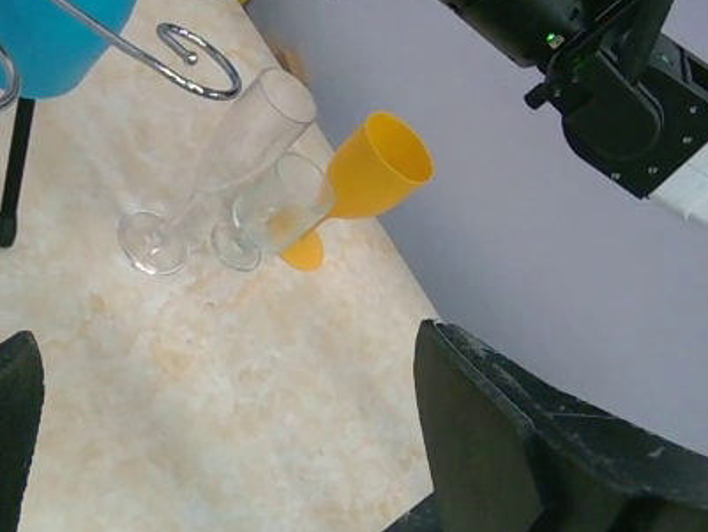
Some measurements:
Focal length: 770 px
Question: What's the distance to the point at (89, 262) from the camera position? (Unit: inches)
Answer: 24.5 inches.

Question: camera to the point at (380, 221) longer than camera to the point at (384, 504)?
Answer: Yes.

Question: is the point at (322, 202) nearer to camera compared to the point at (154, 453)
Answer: No.

